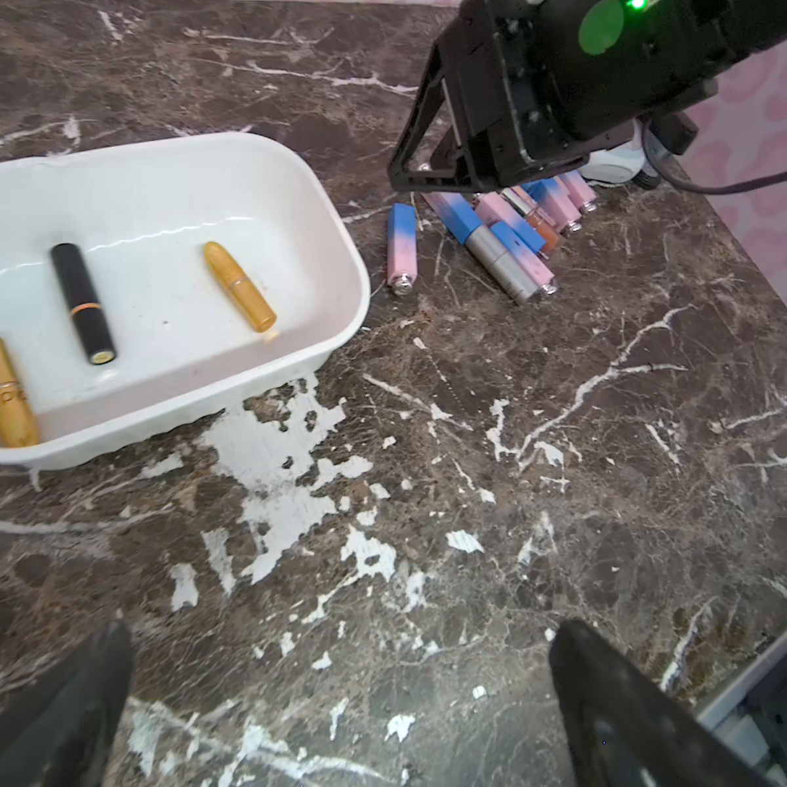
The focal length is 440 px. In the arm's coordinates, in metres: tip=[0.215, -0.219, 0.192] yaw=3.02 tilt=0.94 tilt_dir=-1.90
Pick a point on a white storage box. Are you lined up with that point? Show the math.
White storage box: pixel (140, 203)
Spot straight below the gripper: (259, 624)
Offset right in the image ≈ -0.104 m
Offset up in the image ≈ 0.244 m
Image right, in the arm's axes = (cos(yaw), sin(yaw)) = (cos(3.02), sin(3.02)) = (-0.993, 0.121)
Image up, in the arm's axes = (-sin(yaw), cos(yaw)) = (-0.121, -0.993)
Move = offset right × image right + offset up × image up = -0.104 × (-0.993, 0.121) + 0.244 × (-0.121, -0.993) = (0.074, -0.255) m
Target = tip + move = (0.215, -0.219) + (0.074, -0.255) = (0.289, -0.474) m
Distance to move = √(0.074² + (-0.255)²) = 0.266 m
Lined up (within 0.02 m)? 0.266 ≥ 0.02, so no
